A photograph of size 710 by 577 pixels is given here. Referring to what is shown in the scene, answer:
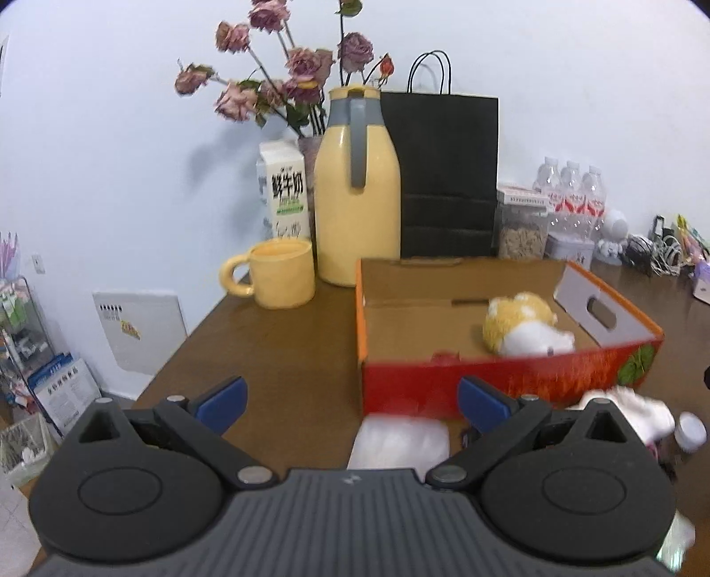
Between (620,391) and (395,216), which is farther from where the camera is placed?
(395,216)

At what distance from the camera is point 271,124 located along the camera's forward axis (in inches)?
25.97

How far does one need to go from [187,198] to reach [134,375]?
773mm

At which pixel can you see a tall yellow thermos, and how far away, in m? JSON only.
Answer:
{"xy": [356, 199], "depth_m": 0.462}

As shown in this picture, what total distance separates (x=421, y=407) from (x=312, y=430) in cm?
9.4

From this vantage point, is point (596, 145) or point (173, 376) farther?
point (596, 145)

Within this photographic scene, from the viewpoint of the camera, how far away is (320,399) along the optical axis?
30.0 centimetres

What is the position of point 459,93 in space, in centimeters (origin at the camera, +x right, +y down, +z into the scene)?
(22.9, -43.3, 58.5)

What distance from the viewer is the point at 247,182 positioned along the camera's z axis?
72.4cm

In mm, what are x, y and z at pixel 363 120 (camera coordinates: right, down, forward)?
(14, -227, 387)

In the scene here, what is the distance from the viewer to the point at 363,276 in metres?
0.44

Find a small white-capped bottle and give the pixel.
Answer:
[690, 430]

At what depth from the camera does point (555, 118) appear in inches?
22.45

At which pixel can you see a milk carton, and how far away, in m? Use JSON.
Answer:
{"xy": [285, 194], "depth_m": 0.558}

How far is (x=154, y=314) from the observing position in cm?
91.5

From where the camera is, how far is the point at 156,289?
0.88 meters

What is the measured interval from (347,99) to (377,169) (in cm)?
11.6

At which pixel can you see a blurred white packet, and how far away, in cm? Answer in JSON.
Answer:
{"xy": [400, 441], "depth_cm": 20.4}

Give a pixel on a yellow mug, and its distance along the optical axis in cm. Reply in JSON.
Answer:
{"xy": [277, 280], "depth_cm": 44.6}

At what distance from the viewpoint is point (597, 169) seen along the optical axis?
22.50 inches

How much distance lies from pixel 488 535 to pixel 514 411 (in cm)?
6.2
